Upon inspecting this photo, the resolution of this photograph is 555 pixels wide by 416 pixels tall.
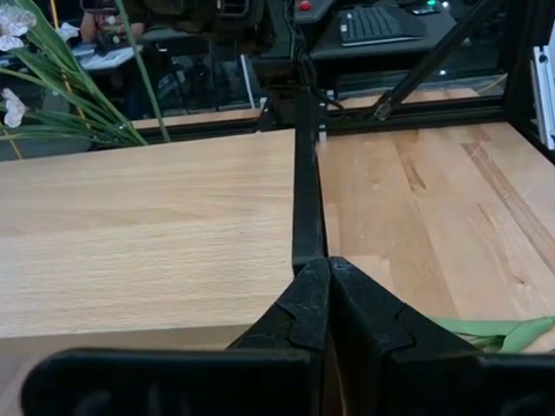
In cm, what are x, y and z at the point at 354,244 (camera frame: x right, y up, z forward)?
(8.4, -4.0, 40.6)

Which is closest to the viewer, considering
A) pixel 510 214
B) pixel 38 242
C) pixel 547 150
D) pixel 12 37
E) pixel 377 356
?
pixel 377 356

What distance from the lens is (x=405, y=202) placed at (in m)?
0.457

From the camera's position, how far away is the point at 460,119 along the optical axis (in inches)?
24.12

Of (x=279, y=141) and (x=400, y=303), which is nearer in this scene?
(x=400, y=303)

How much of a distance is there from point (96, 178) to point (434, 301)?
0.297 metres

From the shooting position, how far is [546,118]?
52.1 centimetres

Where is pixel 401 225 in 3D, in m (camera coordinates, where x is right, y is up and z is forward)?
(0.141, -0.020, 0.421)

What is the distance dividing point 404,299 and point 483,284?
0.246 feet

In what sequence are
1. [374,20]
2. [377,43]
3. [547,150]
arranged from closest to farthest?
[547,150]
[377,43]
[374,20]

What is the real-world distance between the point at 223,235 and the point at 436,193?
1.146 feet

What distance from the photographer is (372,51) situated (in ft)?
2.796

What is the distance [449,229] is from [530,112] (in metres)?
0.316

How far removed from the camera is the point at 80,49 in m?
2.125

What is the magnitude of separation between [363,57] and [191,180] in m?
0.736

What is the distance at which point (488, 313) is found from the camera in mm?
309

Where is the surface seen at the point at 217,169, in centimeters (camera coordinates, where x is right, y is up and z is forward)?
(-4.2, 2.7, 26.6)

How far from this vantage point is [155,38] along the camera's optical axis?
38.88 inches

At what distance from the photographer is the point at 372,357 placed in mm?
64

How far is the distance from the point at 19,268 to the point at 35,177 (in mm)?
122

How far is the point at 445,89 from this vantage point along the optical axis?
0.728 m

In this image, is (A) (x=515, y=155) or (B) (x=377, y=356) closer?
(B) (x=377, y=356)

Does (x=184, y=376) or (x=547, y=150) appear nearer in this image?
(x=184, y=376)
